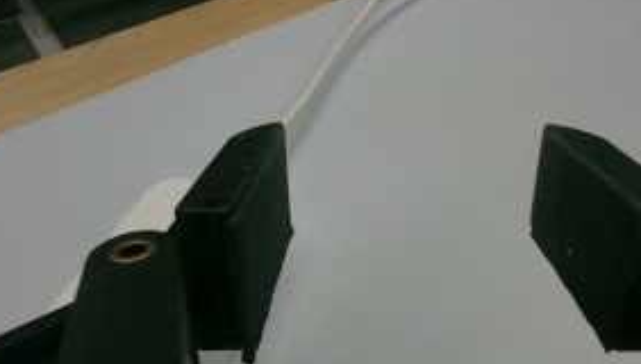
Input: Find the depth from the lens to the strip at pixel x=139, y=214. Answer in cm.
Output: 24.5 cm
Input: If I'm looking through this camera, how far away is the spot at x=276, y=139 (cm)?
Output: 10.4 cm
